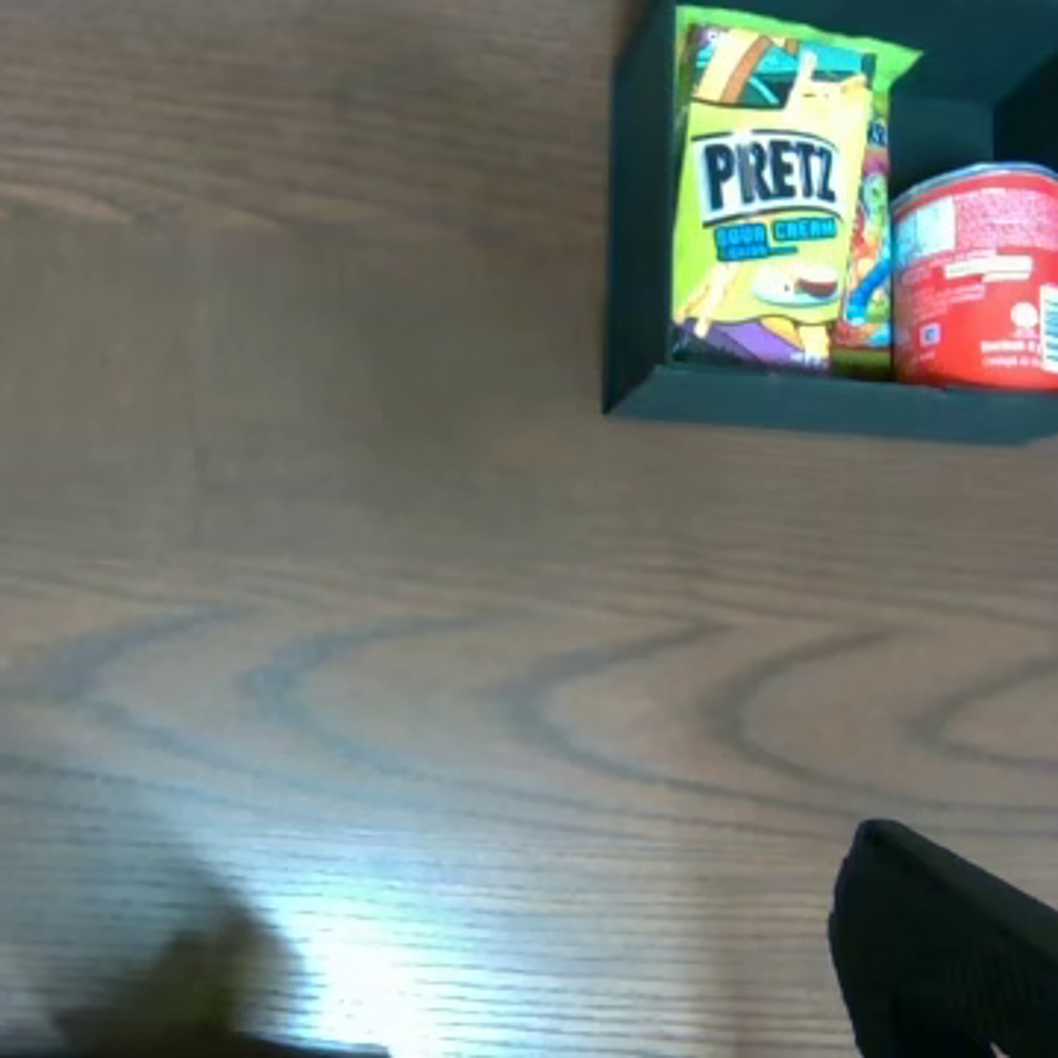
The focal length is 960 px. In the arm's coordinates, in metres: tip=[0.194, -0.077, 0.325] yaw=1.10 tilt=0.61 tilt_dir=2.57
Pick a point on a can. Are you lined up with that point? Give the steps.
Can: pixel (980, 298)
Spot straight below the gripper: (336, 719)
Offset right in the picture ~ 0.269 m
Offset up in the picture ~ 0.179 m
Picture right, in the arm's axes = (cos(yaw), sin(yaw)) = (cos(1.10), sin(1.10)) = (0.454, 0.891)
Picture up, in the arm's axes = (-sin(yaw), cos(yaw)) = (-0.891, 0.454)
Move = offset right * picture right + offset up * picture up = 0.269 * (0.454, 0.891) + 0.179 * (-0.891, 0.454) = (-0.037, 0.321) m
New position = tip + move = (0.194, -0.077) + (-0.037, 0.321) = (0.157, 0.244) m
Distance to move = sqrt((-0.037)**2 + 0.321**2) = 0.323 m
Lined up (within 0.02 m)? 0.323 >= 0.02, so no
